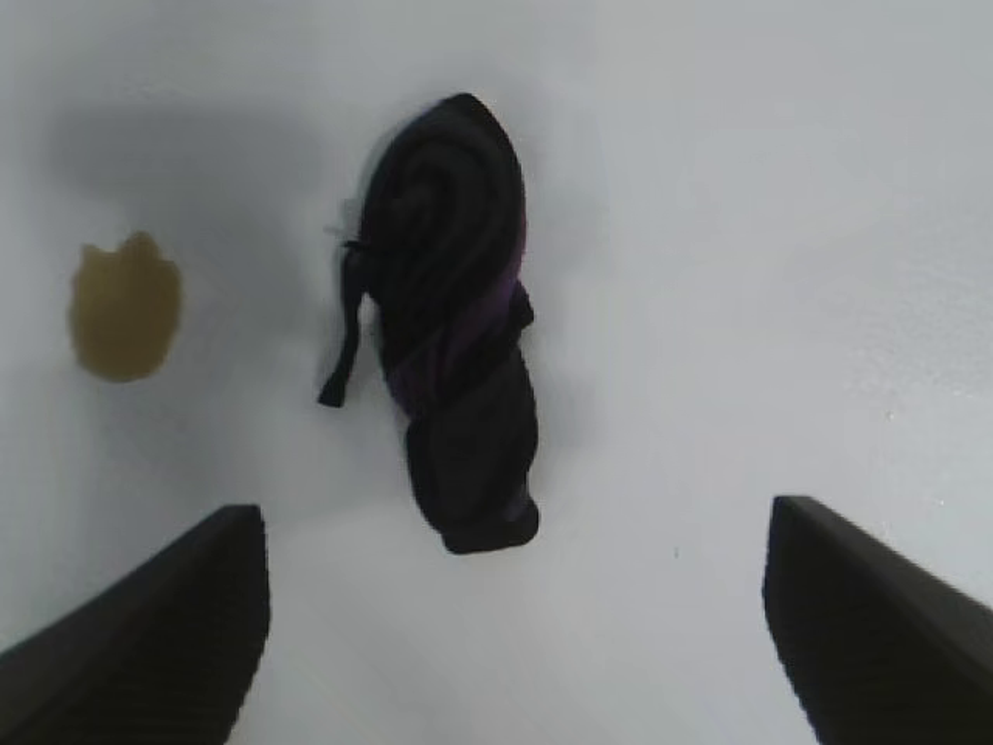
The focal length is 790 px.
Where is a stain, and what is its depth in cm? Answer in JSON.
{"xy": [126, 287], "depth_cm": 26.0}
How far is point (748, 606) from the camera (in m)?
0.227
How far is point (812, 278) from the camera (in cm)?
23.0
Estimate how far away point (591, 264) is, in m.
0.239
